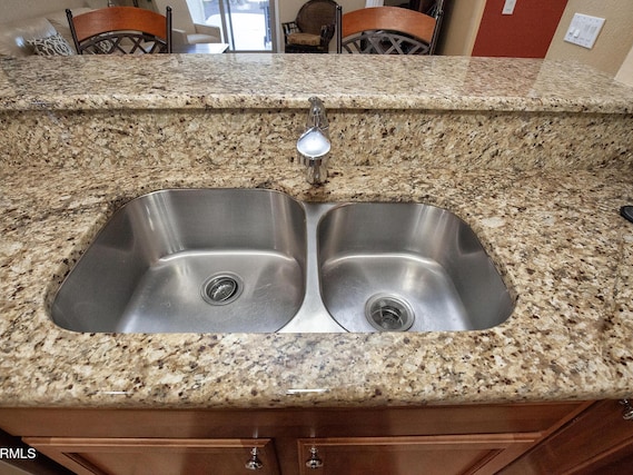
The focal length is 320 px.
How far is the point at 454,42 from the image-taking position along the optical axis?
3.07m

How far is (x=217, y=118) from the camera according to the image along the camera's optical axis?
723 millimetres

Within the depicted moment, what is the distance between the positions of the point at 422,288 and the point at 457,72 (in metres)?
0.58

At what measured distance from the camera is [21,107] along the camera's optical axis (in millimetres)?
663

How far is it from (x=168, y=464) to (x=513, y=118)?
40.1 inches

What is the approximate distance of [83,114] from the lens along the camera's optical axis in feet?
2.29

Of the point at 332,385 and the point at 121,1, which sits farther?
the point at 121,1

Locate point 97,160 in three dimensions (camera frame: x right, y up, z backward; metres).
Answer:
(-0.53, 0.19, -0.76)

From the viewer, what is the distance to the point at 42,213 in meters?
0.63

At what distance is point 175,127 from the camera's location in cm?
73

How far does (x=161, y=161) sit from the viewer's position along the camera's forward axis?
2.53 feet

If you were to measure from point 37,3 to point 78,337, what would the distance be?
15.2 ft

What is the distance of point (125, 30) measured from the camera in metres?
1.29

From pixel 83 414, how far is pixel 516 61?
132 centimetres

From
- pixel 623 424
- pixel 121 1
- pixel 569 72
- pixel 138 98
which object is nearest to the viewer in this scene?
pixel 623 424

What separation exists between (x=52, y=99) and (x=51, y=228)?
0.29m

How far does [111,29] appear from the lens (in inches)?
49.6

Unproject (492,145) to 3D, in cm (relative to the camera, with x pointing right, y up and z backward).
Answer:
(42, 22, -77)

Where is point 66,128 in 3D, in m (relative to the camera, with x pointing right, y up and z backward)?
(-0.57, 0.25, -0.71)

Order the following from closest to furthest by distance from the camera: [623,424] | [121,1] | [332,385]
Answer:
1. [332,385]
2. [623,424]
3. [121,1]

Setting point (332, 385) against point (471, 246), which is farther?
point (471, 246)

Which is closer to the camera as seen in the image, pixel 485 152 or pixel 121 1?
pixel 485 152

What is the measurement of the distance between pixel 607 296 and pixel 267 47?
22.2 feet
